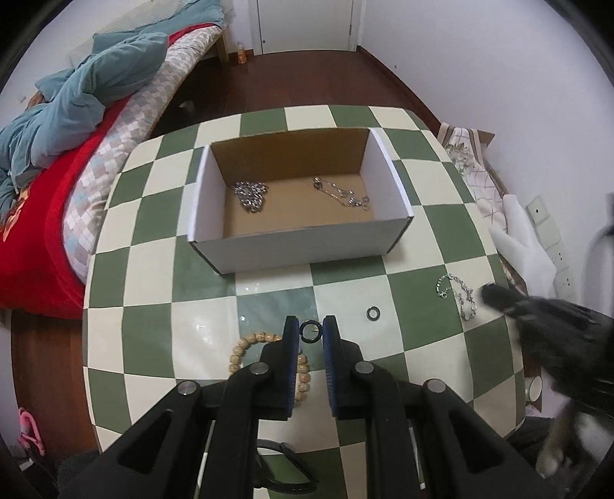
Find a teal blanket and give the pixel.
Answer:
(76, 96)

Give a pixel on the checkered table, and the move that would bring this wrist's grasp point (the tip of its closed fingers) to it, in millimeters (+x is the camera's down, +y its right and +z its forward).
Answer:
[160,334], offset (42, -154, 72)

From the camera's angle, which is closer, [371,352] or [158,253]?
[371,352]

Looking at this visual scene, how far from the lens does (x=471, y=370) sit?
0.188 meters

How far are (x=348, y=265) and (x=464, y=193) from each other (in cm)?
21.8

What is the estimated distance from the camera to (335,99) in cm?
110.4

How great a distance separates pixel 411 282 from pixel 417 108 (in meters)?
1.354

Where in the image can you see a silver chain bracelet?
(459,294)

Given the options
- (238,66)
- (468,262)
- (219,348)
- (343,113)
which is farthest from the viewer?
(238,66)

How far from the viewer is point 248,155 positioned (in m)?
0.233

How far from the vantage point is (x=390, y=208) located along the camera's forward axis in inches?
8.31

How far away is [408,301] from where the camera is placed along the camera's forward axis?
0.220 meters

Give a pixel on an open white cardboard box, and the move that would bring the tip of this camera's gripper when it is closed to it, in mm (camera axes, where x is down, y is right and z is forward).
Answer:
(299, 246), offset (-47, -8, 64)

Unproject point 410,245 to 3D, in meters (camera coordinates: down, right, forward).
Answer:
(-0.016, 0.112, 0.244)

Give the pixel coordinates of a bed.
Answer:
(57, 215)

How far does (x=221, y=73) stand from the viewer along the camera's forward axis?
131.8cm

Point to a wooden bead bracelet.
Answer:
(239, 351)

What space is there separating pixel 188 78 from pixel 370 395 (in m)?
2.249

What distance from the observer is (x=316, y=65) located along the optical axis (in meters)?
1.332

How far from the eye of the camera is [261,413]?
0.062m

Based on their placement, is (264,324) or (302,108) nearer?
(264,324)

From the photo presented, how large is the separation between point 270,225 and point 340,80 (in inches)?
60.26

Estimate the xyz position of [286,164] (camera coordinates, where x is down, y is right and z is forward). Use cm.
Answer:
(-11.0, -2.5, 25.4)
